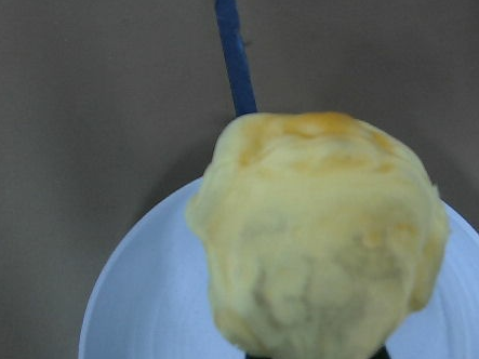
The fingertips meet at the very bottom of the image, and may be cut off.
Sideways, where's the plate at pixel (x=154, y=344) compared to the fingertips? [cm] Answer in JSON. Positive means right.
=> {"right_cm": -7.0}
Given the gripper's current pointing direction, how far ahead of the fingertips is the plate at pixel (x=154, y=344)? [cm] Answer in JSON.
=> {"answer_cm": 7.8}
